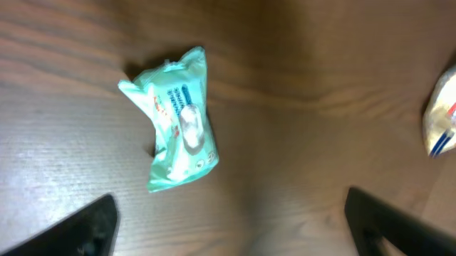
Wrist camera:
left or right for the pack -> left
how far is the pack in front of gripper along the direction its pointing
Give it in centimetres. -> 10.4
